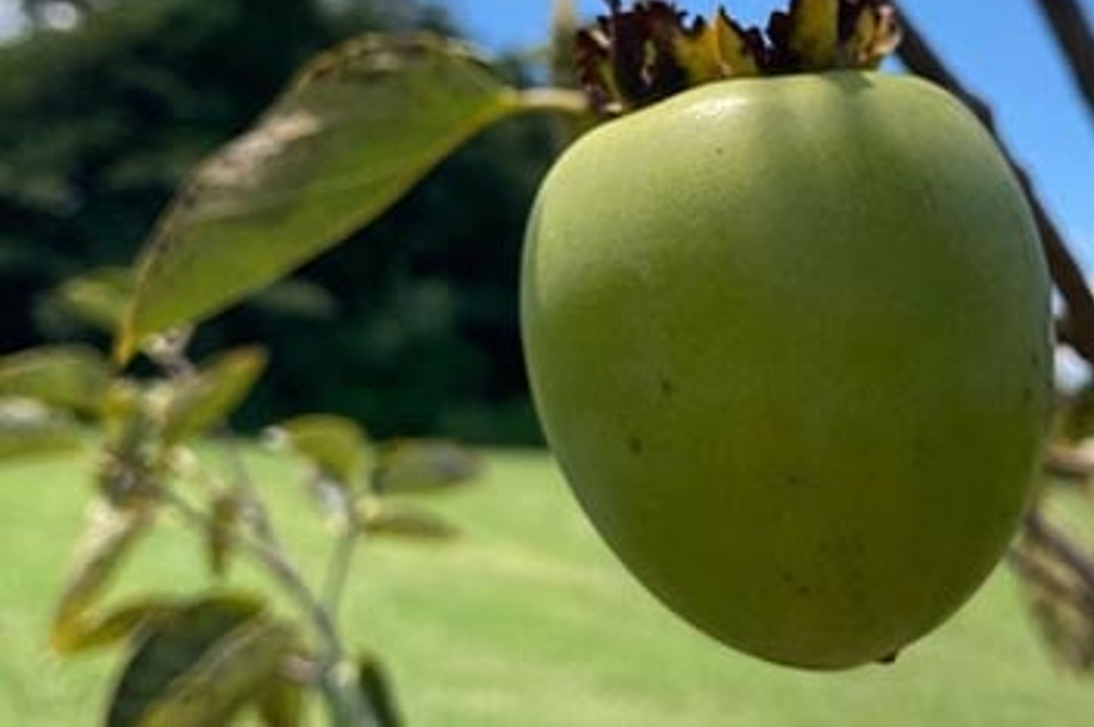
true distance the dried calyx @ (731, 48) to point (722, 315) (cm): 5.6
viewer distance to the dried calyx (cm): 36.8
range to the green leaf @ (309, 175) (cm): 40.8
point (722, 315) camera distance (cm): 32.2
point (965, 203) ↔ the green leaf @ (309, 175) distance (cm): 11.2
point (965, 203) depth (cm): 33.0
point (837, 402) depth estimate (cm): 31.8
